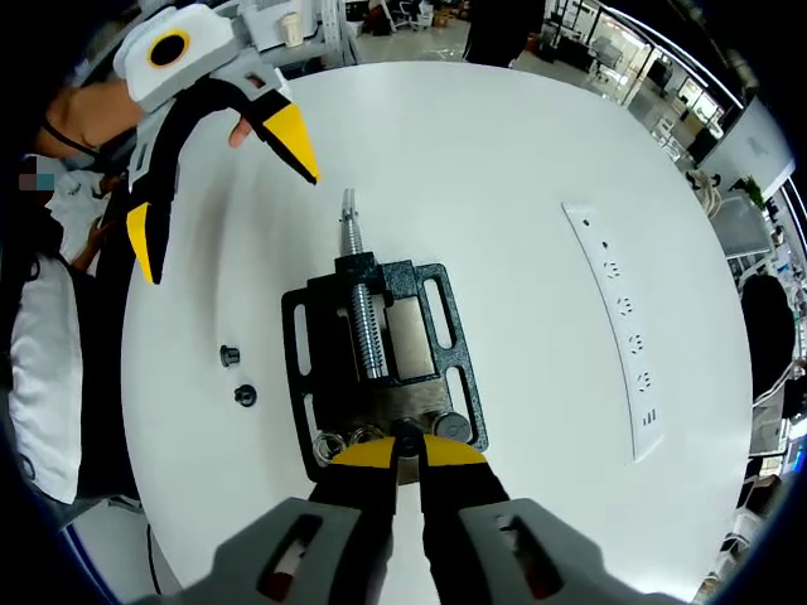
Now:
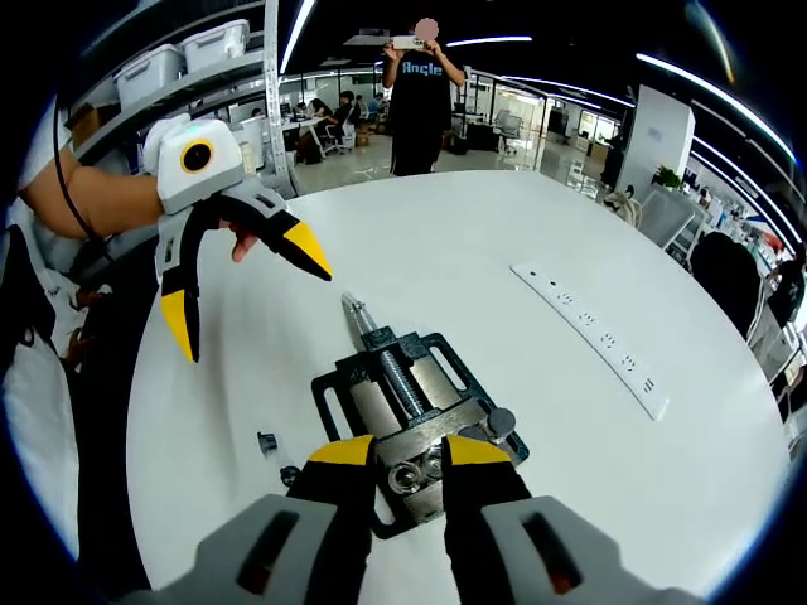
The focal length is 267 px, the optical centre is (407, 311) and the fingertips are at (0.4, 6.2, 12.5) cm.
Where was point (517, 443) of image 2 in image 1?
[480, 432]
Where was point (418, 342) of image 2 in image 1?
[408, 275]
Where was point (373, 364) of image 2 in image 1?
[346, 295]
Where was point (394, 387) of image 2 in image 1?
[357, 332]
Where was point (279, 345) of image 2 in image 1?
[266, 246]
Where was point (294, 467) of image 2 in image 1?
[250, 388]
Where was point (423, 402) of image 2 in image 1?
[386, 360]
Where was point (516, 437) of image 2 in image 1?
[482, 425]
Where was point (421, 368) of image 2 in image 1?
[400, 312]
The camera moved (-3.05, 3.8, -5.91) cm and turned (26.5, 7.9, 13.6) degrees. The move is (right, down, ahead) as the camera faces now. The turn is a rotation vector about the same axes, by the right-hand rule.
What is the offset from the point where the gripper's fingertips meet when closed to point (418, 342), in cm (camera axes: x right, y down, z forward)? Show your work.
In image 1: (408, 275)
Lens distortion: small
Corrected for the turn = (408, 275) rotated by (-26.5, -7.9, -13.6) degrees = (376, 407)
Disparity in y = 407 - 342 = 65 px
Pixels from centre = 407 - 311 = 96 px
Depth = (focal length * move down - pixels from centre * move ahead) / disparity = (267 * 3.8 - 96 * (-5.91)) / 65 = (1014.6 - (-567.36)) / 65 = 1581.96 / 65 = 24.3 cm
Right of the camera = (x - centre x) * depth / focal length = (418 - 407) * 24.3 / 267 = 1.0 cm
Down from the camera = (y - centre y) * depth / focal length = (342 - 311) * 24.3 / 267 = 2.8 cm
Offset = (right, down, depth) - fingertips = (1.0, 2.8, 24.3) - (0.4, 6.2, 12.5) = (0.6, -3.4, 11.8) cm
Between the fingers? no
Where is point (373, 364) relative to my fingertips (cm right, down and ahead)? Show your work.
In image 1: (346, 295)
Lens distortion: small
Corrected for the turn = (346, 295) rotated by (-26.5, -7.9, -13.6) degrees = (311, 449)
Disparity in y = 449 - 364 = 85 px
Pixels from centre = 449 - 311 = 138 px
Depth = (focal length * move down - pixels from centre * move ahead) / disparity = (267 * 3.8 - 138 * (-5.91)) / 85 = (1014.6 - (-815.58)) / 85 = 1830.18 / 85 = 21.5 cm
Right of the camera = (x - centre x) * depth / focal length = (373 - 407) * 21.5 / 267 = -2.7 cm
Down from the camera = (y - centre y) * depth / focal length = (364 - 311) * 21.5 / 267 = 4.3 cm
Offset = (right, down, depth) - fingertips = (-2.7, 4.3, 21.5) - (0.4, 6.2, 12.5) = (-3.1, -1.9, 9.0) cm
Between the fingers? no
